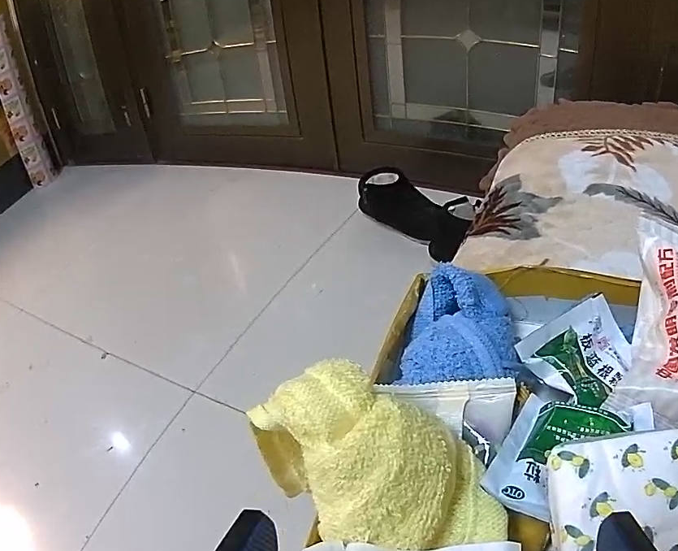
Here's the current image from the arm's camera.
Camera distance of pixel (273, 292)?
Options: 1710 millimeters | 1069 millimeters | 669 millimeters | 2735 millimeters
1069 millimeters
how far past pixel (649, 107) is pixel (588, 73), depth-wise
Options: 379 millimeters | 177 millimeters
379 millimeters
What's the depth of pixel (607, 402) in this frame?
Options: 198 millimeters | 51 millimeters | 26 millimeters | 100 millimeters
198 millimeters
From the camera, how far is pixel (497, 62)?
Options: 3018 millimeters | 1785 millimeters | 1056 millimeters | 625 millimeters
1056 millimeters
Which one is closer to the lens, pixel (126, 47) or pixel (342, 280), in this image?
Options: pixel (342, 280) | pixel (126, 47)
pixel (342, 280)
